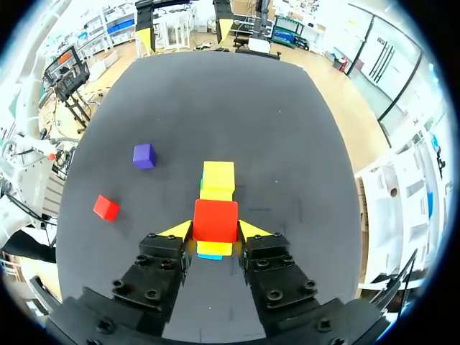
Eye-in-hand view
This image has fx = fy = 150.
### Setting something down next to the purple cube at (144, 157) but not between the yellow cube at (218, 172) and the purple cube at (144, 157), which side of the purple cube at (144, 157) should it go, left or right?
left

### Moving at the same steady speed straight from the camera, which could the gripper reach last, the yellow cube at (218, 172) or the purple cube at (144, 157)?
the purple cube

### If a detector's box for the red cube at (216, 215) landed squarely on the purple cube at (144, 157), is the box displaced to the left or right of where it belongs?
left

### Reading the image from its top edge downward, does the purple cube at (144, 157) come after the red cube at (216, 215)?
no

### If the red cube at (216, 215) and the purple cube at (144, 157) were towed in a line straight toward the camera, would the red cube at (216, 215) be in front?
yes

